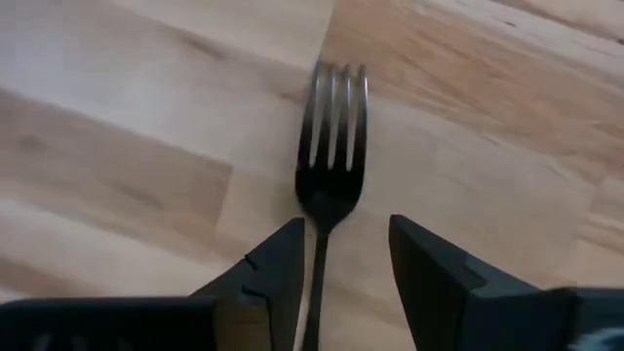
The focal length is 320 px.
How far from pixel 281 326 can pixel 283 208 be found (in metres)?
0.07

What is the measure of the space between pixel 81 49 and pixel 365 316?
15.9 centimetres

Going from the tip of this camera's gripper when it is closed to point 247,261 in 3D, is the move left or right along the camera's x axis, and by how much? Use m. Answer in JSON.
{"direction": "left", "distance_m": 0.027}

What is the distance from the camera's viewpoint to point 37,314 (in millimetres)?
35

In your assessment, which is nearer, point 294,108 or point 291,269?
point 291,269

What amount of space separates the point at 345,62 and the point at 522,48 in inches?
2.55

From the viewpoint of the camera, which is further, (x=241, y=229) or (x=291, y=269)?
(x=241, y=229)

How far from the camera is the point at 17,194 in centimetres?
13.5

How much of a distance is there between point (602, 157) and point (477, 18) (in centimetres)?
7.2

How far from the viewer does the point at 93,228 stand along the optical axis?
0.14 metres

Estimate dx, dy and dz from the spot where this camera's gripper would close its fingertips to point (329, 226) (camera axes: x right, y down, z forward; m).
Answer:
(-0.006, 0.001, 0.014)

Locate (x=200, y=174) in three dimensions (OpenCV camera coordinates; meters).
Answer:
(-0.048, -0.001, 0.130)

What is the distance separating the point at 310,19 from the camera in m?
0.12

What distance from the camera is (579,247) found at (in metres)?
0.13

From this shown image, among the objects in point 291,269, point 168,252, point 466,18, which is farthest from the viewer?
point 168,252

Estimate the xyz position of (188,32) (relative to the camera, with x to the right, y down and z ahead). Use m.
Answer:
(-0.050, -0.055, 0.120)

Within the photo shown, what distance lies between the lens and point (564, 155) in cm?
12.1

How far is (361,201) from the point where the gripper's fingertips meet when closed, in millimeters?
22

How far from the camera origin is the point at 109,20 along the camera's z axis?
0.398ft

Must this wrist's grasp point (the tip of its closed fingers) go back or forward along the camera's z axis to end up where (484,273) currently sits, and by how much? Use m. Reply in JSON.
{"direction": "back", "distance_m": 0.043}

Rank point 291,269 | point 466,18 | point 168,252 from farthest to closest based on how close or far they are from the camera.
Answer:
point 168,252 > point 466,18 > point 291,269

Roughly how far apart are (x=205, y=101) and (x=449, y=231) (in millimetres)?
111

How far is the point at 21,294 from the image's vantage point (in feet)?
0.47

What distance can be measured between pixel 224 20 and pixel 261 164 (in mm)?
56

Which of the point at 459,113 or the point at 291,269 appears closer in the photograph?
the point at 291,269

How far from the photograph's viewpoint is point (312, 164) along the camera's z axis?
0.12 metres

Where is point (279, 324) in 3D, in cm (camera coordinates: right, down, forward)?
(-0.8, 3.1, 6.6)
